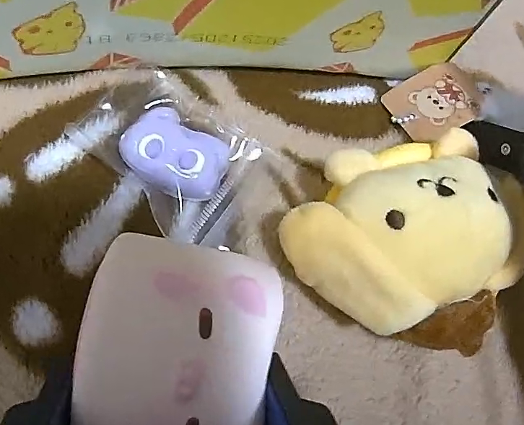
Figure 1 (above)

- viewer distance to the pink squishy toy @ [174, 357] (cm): 9.8
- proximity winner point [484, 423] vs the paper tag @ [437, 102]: point [484, 423]
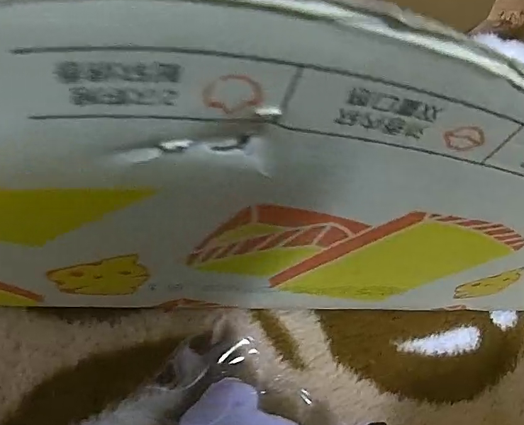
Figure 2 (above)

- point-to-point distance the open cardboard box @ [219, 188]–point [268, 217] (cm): 1.5
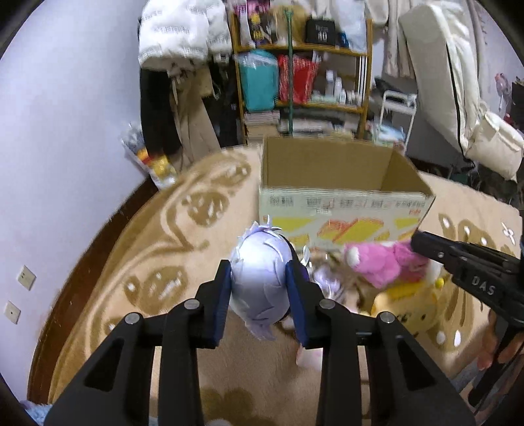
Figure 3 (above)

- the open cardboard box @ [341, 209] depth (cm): 21.9
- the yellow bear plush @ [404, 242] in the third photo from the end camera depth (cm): 13.8
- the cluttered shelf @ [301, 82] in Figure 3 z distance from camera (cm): 84.4
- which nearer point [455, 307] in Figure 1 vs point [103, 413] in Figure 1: point [103, 413] in Figure 1
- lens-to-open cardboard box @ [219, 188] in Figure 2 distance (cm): 7.8
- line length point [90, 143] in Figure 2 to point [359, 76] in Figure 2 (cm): 4.0
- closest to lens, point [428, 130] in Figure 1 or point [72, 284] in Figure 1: point [72, 284] in Figure 1
